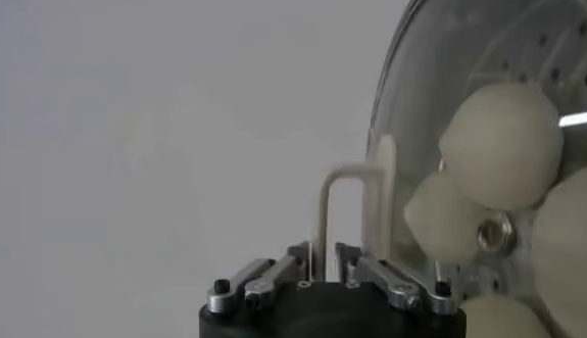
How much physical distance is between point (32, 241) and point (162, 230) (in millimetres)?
204

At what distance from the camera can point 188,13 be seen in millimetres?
525

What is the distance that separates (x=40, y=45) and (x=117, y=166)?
22.4cm

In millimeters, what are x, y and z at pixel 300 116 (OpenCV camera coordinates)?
(11, -79, 519)

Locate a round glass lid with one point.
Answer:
[436, 42]

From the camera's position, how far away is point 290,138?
20.32 inches

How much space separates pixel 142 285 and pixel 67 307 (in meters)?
0.120

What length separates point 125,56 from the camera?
52.4cm

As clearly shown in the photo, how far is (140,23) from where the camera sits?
0.526m

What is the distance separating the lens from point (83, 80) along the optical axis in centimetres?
52.6

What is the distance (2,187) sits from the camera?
529mm

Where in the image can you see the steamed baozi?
[503,145]

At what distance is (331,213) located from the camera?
1.695ft

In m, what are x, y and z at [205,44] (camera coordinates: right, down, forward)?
(-0.134, -0.190, 0.522)

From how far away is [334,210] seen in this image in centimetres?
51.6

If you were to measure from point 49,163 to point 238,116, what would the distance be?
30.1 cm
